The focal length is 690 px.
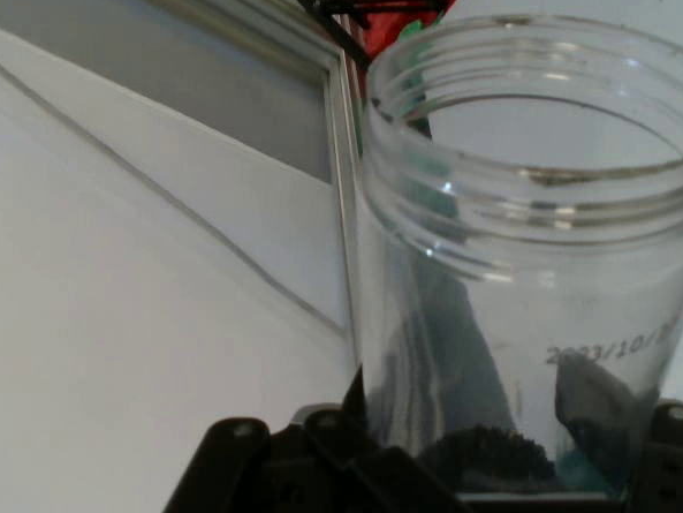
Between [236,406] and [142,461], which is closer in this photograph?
[142,461]

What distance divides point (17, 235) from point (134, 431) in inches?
7.98

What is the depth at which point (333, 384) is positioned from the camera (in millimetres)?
686

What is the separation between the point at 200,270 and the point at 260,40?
49.8 centimetres

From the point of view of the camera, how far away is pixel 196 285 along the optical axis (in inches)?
26.64

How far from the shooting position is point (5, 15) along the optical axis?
79.1cm

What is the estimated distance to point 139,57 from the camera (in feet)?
2.91

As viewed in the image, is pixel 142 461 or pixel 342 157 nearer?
pixel 142 461

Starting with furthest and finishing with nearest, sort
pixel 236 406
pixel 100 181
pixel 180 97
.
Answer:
pixel 180 97 → pixel 100 181 → pixel 236 406

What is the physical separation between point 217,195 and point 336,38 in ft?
0.72

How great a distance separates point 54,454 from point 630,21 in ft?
1.69

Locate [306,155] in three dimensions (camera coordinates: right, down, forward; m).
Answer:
(-0.048, -0.141, 0.965)

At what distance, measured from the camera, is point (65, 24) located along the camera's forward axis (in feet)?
2.76

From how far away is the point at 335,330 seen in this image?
74.5 cm

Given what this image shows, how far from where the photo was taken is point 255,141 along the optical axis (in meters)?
0.91

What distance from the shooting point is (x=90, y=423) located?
0.53m

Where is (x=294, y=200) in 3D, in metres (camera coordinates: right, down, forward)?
(-0.059, -0.070, 0.865)
